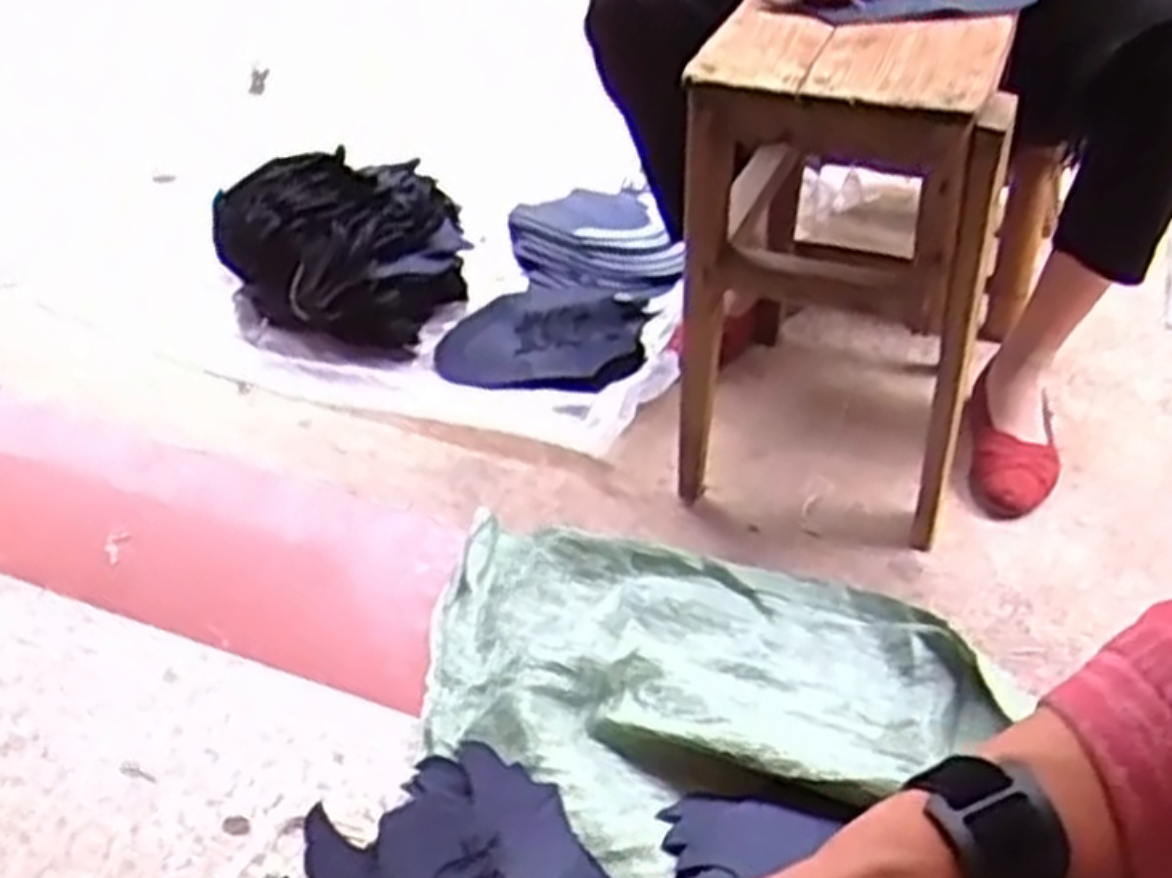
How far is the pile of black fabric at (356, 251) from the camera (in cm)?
148.6
